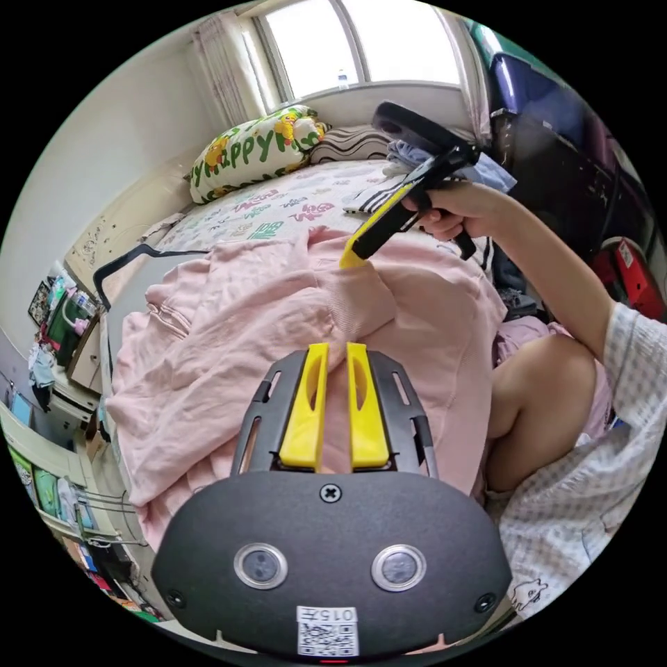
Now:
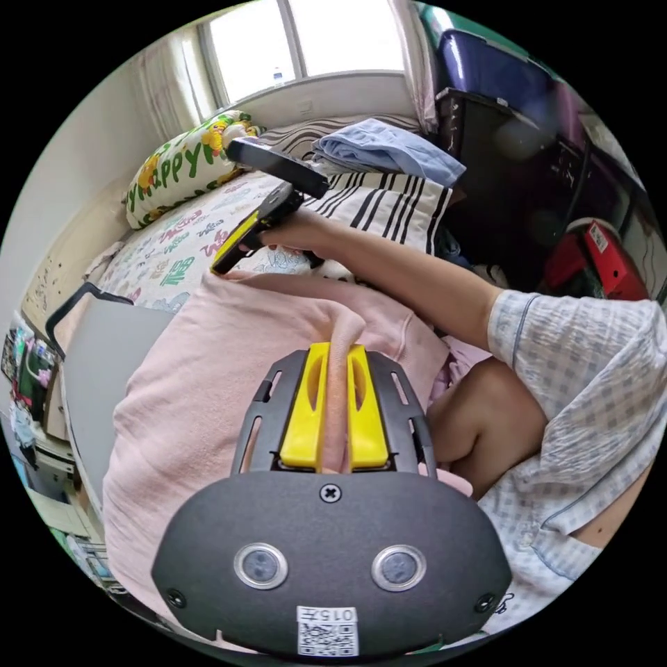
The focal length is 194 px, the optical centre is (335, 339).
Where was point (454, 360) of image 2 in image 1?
[502, 339]
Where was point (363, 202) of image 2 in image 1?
hidden
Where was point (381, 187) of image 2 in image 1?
hidden
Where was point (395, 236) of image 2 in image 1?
hidden
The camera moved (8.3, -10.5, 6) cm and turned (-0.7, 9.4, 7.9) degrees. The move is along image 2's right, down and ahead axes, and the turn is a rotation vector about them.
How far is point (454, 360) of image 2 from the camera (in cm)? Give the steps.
Same point in image 1: (502, 339)
Lens distortion: too large to triangulate
Depth by eye ≈ 39.7 cm
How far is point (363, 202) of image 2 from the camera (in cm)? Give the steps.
Same point in image 1: hidden, so can't triangulate
Depth by eye ≈ 33.9 cm
